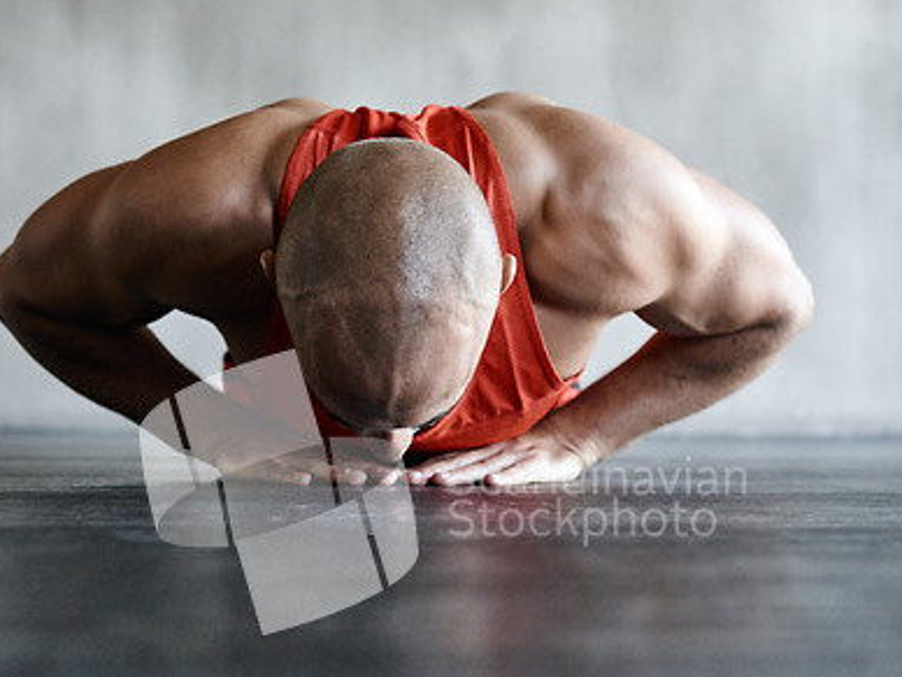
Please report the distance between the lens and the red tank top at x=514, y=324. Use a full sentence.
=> From where the picture was taken, the red tank top at x=514, y=324 is about 1.82 m away.
